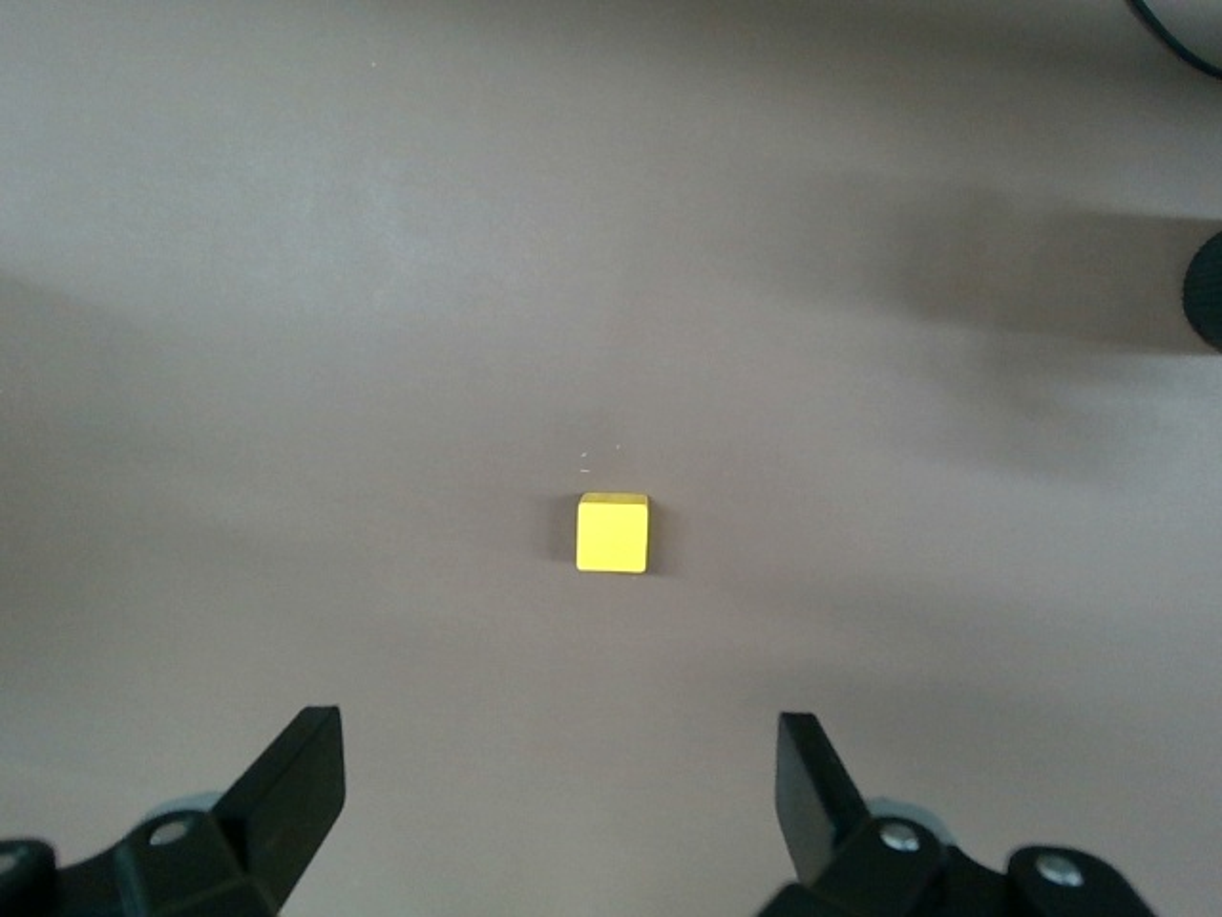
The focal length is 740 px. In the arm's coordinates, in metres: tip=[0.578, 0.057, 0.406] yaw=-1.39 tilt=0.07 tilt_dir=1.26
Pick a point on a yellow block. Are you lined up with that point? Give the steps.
Yellow block: at (613, 520)
Spot straight below the gripper: (628, 501)
Offset right in the image ≈ -0.010 m
Offset up in the image ≈ -0.011 m
Image right, in the arm's axes = (cos(yaw), sin(yaw)) = (cos(-1.39), sin(-1.39)) = (0.180, -0.984)
Image up, in the arm's axes = (-sin(yaw), cos(yaw)) = (0.984, 0.180)
Move = offset right · image right + offset up · image up = -0.010 · (0.180, -0.984) + (-0.011) · (0.984, 0.180) = (-0.013, 0.008) m
New position = tip + move = (0.578, 0.057) + (-0.013, 0.008) = (0.565, 0.065) m
Length of the move = √((-0.013)² + 0.008²) = 0.015 m
Lined up (within 0.02 m)? 0.015 < 0.02, so yes
